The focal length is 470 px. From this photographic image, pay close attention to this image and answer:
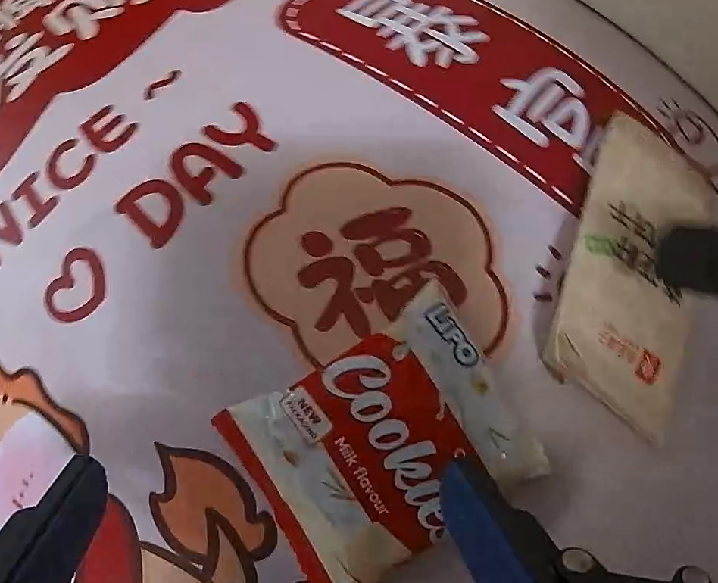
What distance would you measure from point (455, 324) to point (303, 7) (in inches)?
7.08

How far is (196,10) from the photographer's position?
211 mm

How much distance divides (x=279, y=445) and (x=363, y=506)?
1.14 inches

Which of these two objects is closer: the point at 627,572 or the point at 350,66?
the point at 627,572

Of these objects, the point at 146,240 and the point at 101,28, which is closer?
the point at 146,240

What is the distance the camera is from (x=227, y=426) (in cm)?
12.8

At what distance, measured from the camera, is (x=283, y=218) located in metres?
0.162

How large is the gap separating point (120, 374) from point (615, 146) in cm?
20.3

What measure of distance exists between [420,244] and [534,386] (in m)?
0.060

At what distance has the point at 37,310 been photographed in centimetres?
14.9

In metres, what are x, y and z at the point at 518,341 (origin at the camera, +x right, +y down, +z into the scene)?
(0.053, 0.015, 0.147)

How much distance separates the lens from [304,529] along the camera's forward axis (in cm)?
11.8

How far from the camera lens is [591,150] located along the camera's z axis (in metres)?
0.176

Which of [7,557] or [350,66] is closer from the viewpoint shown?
[7,557]

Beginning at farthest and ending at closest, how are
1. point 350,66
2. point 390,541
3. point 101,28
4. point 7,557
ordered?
point 101,28
point 350,66
point 390,541
point 7,557

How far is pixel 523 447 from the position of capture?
0.400 ft

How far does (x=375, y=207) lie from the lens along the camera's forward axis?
6.43 inches

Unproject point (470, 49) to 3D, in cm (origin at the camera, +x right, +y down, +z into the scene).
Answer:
(5.7, -11.4, 19.6)

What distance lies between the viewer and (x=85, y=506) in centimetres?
8.2

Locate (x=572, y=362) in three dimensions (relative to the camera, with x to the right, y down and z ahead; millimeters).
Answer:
(66, 20, 131)

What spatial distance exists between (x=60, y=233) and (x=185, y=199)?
0.185ft

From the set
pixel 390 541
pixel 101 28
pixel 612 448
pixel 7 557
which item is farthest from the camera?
pixel 101 28

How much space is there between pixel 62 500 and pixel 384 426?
0.082 m
